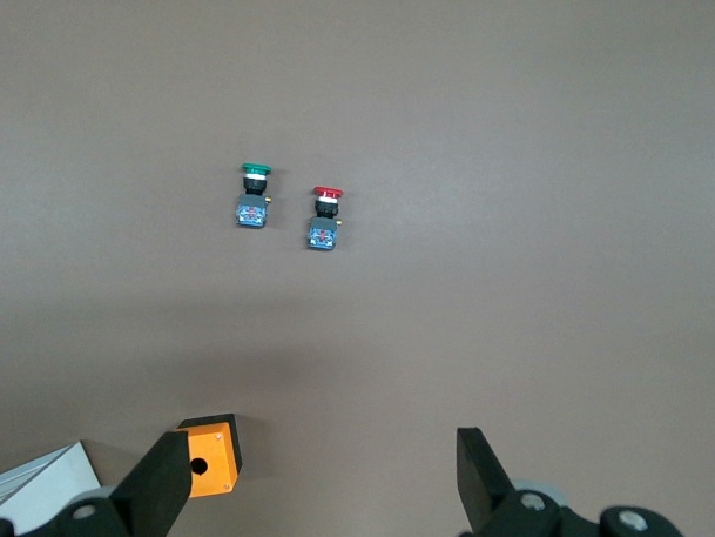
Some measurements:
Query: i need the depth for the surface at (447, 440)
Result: 24.9 inches
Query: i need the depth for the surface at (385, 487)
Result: 25.0 inches
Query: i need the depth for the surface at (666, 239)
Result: 24.4 inches
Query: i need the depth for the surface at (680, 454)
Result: 25.4 inches
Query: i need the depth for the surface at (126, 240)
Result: 23.4 inches
